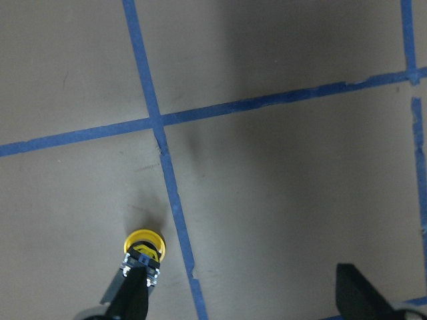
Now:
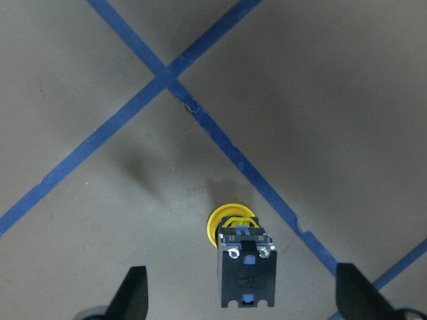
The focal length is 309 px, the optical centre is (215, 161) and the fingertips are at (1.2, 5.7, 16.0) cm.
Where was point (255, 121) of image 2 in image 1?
[201, 185]
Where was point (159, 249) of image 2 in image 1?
[84, 234]
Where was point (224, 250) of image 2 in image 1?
[121, 267]
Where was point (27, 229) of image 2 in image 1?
out of view
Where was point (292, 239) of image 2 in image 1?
[183, 279]
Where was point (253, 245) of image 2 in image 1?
[144, 274]
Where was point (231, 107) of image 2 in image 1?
[189, 166]
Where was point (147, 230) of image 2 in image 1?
[83, 216]
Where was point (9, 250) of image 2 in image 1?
out of view
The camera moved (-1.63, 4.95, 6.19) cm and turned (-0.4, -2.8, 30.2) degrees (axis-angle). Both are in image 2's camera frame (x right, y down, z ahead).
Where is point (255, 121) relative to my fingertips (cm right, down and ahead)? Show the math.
In image 1: (201, 185)
Lens distortion: small
With the camera's turn undone = (201, 185) rotated by (0.4, 2.8, -30.2) degrees = (229, 183)
Disparity in y = 183 − 121 = 62 px
Pixels from centre = 183 − 161 = 22 px
Depth = (focal length × move down − pixels from centre × move ahead) / disparity = (309 × 4.95 − 22 × 6.19) / 62 = (1529.55 − 136.18) / 62 = 1393.37 / 62 = 22.5 cm
Right of the camera = (x − centre x) × depth / focal length = (255 − 215) × 22.5 / 309 = 2.9 cm
Down from the camera = (y − centre y) × depth / focal length = (121 − 161) × 22.5 / 309 = -2.9 cm
From the fingertips = (right, down, depth) − fingertips = (2.9, -2.9, 22.5) − (1.2, 5.7, 16.0) = (1.7, -8.6, 6.5) cm
Between the fingers? no
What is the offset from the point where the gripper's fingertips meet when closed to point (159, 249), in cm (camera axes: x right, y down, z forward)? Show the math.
In image 1: (84, 234)
Lens distortion: small
With the camera's turn undone = (84, 234) rotated by (0.4, 2.8, -30.2) degrees = (154, 282)
Disparity in y = 282 − 249 = 33 px
Pixels from centre = 282 − 161 = 121 px
Depth = (focal length × move down − pixels from centre × move ahead) / disparity = (309 × 4.95 − 121 × 6.19) / 33 = (1529.55 − 748.99) / 33 = 780.56 / 33 = 23.7 cm
Right of the camera = (x − centre x) × depth / focal length = (159 − 215) × 23.7 / 309 = -4.3 cm
Down from the camera = (y − centre y) × depth / focal length = (249 − 161) × 23.7 / 309 = 6.7 cm
From the fingertips = (right, down, depth) − fingertips = (-4.3, 6.7, 23.7) − (1.2, 5.7, 16.0) = (-5.5, 1.0, 7.7) cm
Between the fingers? no
